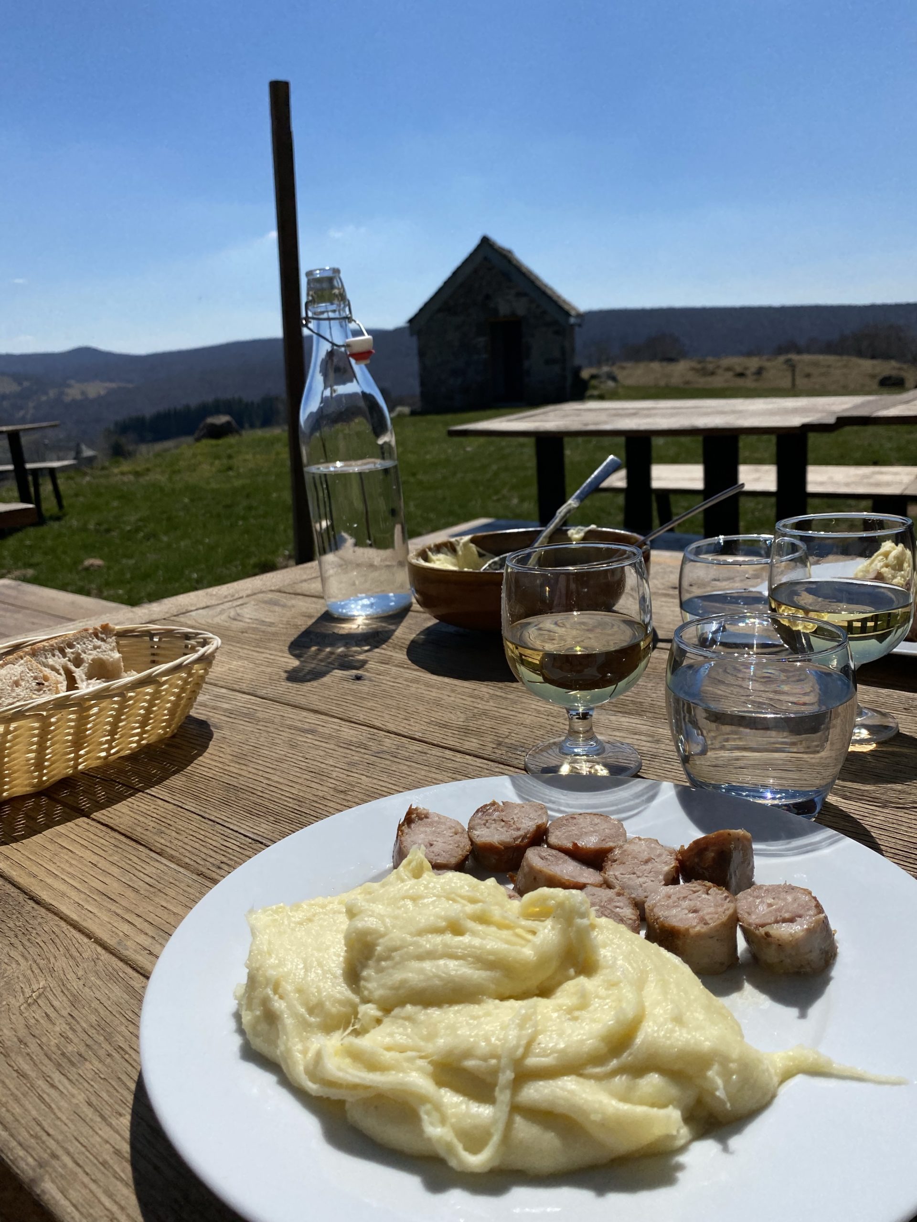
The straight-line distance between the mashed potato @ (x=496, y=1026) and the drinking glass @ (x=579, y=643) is 22.2 cm.
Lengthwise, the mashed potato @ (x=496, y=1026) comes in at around 20.3 cm.
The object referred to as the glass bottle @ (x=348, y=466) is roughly 25.5 cm long.
